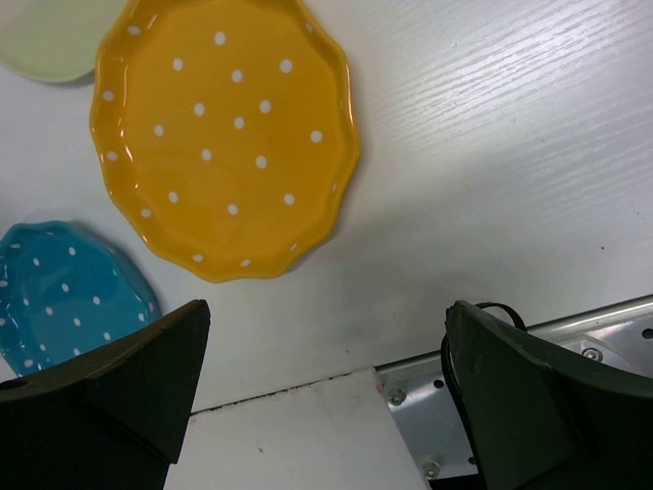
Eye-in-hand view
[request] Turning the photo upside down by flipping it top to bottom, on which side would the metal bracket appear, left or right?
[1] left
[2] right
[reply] 2
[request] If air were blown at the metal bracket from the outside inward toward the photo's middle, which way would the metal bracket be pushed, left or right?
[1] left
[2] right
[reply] 1
